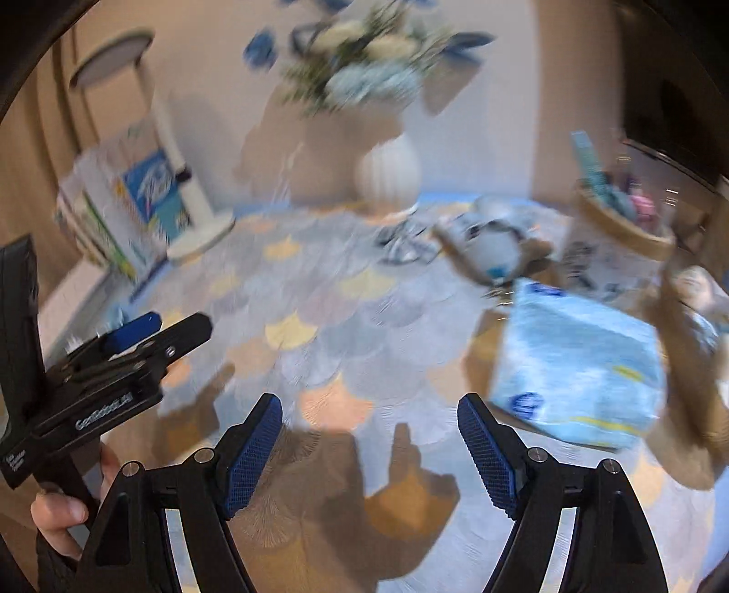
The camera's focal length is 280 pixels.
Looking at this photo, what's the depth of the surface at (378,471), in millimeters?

168

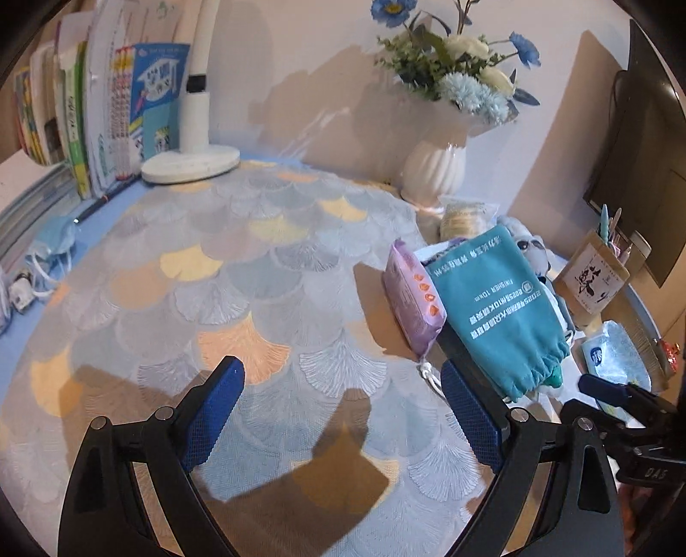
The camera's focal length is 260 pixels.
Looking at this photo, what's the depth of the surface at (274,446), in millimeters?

112

